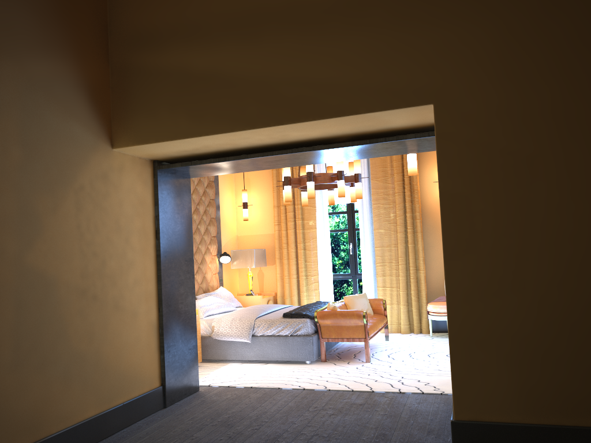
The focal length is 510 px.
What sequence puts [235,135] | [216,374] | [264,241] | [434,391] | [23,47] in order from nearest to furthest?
[23,47] < [235,135] < [434,391] < [216,374] < [264,241]

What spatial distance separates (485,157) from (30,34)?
3052 mm

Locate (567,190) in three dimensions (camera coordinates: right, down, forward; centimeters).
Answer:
(161, -25, 303)

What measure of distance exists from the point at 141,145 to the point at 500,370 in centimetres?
302

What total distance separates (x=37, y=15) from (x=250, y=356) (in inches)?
165

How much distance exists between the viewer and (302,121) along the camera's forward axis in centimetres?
358

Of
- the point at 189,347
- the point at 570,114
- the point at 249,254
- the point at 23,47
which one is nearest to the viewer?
the point at 570,114

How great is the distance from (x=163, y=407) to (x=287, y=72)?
9.88 feet

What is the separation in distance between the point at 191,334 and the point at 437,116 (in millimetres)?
3090

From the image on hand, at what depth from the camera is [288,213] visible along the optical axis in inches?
333

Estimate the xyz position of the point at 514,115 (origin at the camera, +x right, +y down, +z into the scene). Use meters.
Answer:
(1.34, -0.72, 3.14)

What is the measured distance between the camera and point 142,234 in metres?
4.39

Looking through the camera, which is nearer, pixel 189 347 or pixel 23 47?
pixel 23 47

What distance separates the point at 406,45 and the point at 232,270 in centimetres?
597

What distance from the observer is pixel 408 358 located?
600 cm

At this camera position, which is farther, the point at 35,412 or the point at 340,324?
the point at 340,324

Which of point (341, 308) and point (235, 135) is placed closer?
point (235, 135)

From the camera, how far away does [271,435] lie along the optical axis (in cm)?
367

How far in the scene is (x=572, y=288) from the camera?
118 inches

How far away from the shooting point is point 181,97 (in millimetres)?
3899

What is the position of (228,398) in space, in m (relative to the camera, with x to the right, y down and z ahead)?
(-0.62, 1.53, 4.69)

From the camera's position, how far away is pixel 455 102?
10.7 feet

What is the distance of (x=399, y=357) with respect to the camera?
609 cm
